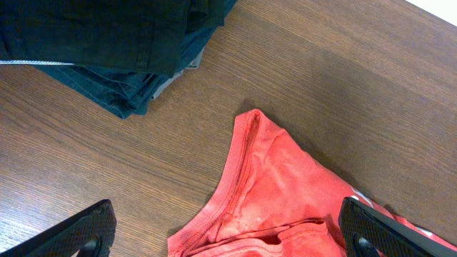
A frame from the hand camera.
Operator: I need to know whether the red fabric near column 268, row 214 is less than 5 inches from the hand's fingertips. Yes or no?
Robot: no
